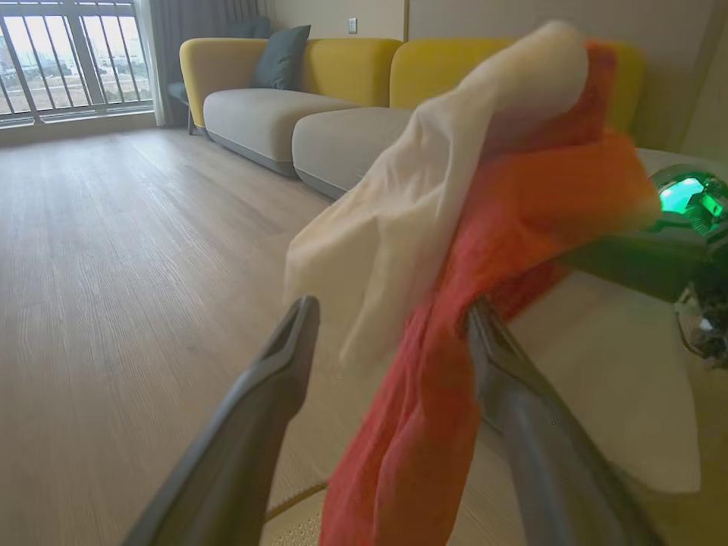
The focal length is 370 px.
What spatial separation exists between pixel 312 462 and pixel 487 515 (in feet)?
0.977

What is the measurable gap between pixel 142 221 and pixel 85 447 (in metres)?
1.063

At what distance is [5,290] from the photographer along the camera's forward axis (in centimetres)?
114.7

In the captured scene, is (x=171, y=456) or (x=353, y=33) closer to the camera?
(x=171, y=456)

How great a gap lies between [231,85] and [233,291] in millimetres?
2083

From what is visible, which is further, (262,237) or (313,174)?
(313,174)

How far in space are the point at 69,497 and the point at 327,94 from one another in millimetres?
2188

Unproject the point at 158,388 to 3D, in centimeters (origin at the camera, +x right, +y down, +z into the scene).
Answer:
(-42.7, 24.0, 81.4)

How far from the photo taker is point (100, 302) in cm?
108.8

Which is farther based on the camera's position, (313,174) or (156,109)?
(156,109)

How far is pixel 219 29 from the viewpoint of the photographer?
124.17 inches

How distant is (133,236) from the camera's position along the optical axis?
1431 mm

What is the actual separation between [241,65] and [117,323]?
7.280ft

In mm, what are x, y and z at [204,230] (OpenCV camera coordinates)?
(-602, -164, 1460)

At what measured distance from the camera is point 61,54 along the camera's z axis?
9.662 feet

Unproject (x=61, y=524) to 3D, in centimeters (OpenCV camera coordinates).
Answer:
(-46.2, 38.4, 59.2)

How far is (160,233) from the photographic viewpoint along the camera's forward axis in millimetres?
1448

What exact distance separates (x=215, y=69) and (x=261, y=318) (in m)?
2.250

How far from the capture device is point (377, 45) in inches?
75.04

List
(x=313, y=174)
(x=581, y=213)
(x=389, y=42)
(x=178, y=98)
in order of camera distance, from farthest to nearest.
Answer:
1. (x=178, y=98)
2. (x=389, y=42)
3. (x=313, y=174)
4. (x=581, y=213)

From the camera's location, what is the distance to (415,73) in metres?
1.709

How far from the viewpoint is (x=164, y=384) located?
32.27 inches

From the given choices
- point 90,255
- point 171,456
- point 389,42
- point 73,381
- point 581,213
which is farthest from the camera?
point 389,42
